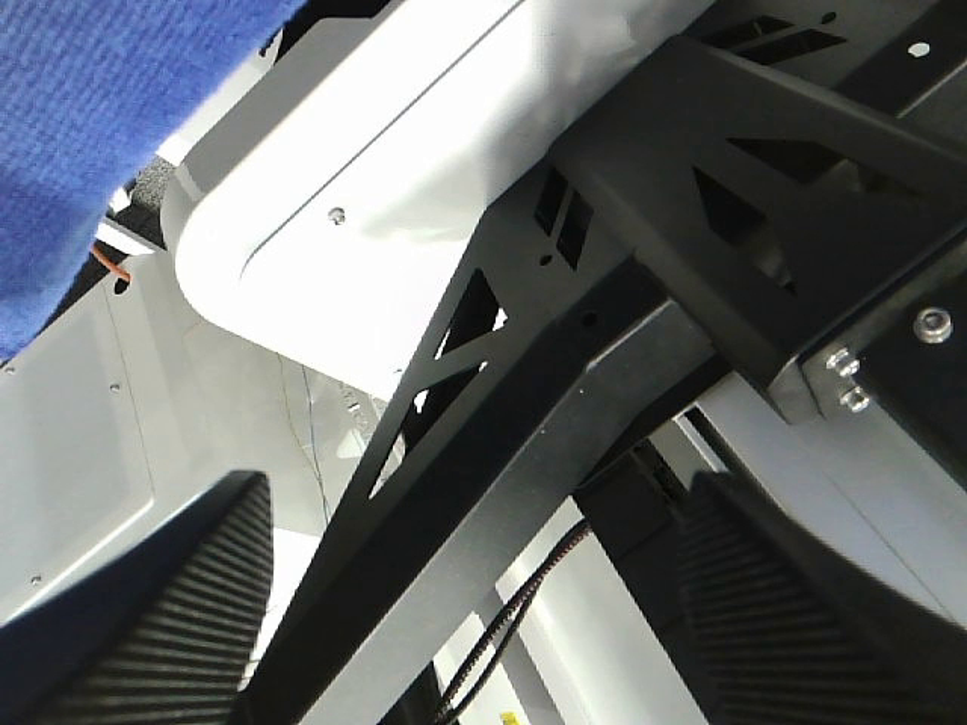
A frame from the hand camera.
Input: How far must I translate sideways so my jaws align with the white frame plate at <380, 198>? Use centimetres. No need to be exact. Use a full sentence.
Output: To be in line with the white frame plate at <380, 198>, the fingertips should slide 5 centimetres left.
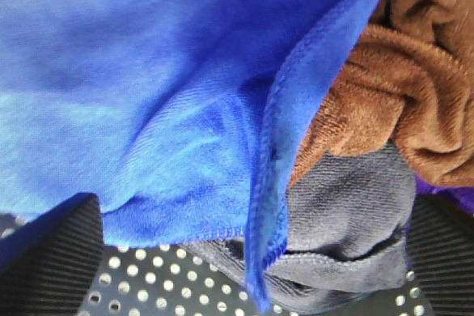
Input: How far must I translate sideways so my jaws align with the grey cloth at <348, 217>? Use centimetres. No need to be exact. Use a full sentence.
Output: To be in line with the grey cloth at <348, 217>, the fingertips should slide 4 centimetres right.
